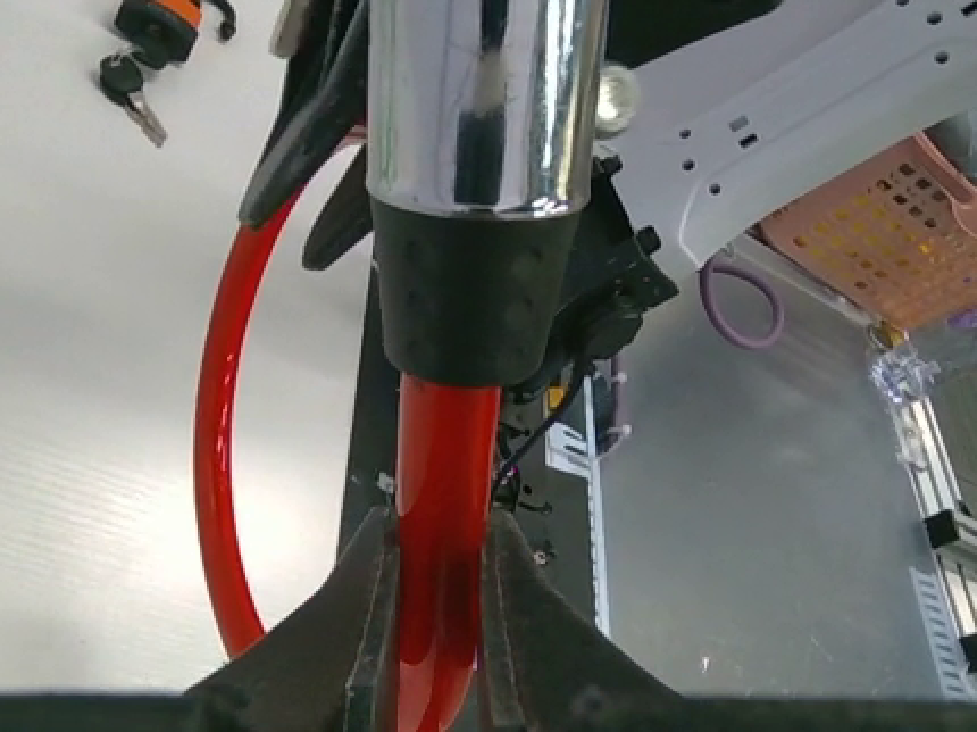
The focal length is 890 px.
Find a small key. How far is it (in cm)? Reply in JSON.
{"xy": [123, 80], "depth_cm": 50.0}
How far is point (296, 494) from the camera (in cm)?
44.8
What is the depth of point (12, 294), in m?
0.414
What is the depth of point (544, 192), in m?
0.092
